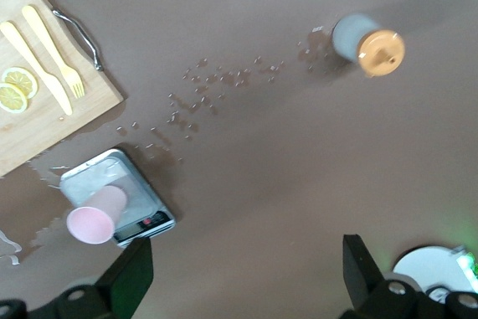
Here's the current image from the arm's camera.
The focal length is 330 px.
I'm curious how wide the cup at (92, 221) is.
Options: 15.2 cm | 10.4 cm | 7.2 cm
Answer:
7.2 cm
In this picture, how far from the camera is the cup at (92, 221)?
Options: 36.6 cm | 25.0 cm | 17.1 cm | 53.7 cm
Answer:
53.7 cm
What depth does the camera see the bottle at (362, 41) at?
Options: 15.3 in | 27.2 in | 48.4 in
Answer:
15.3 in
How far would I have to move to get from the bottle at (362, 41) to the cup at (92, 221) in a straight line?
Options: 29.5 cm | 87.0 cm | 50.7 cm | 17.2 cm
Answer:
50.7 cm
